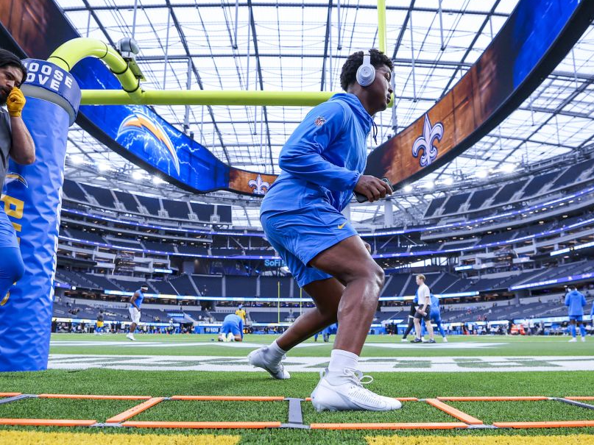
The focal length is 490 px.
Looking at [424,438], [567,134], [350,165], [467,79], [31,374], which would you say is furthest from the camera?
[567,134]

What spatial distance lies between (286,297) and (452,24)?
46.1 meters

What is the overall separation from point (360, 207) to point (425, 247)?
1111 cm

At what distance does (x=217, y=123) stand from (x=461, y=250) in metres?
37.4

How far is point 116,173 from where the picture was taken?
148 feet

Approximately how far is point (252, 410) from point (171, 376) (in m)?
1.76

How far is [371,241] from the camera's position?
65442mm

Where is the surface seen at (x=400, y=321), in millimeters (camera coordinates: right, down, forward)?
(10758, 10263, 50492)

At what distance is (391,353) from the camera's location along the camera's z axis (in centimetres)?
799

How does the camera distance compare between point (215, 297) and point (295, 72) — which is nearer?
point (295, 72)

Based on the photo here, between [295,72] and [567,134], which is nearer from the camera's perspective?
[295,72]

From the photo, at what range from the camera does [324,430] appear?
1646 mm

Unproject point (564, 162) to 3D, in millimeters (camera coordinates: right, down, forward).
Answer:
(23272, -5193, 41021)

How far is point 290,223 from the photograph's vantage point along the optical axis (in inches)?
94.2

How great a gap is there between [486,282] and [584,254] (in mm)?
10644

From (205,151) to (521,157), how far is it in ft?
122

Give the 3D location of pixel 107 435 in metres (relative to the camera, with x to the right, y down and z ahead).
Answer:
(-0.56, 0.63, 1.52)

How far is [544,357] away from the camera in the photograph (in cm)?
670

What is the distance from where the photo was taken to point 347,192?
260 centimetres

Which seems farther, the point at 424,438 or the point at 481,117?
the point at 481,117

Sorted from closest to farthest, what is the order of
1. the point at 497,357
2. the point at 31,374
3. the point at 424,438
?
the point at 424,438 → the point at 31,374 → the point at 497,357

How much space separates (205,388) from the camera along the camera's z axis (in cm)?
290

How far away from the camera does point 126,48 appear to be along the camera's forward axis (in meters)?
6.26
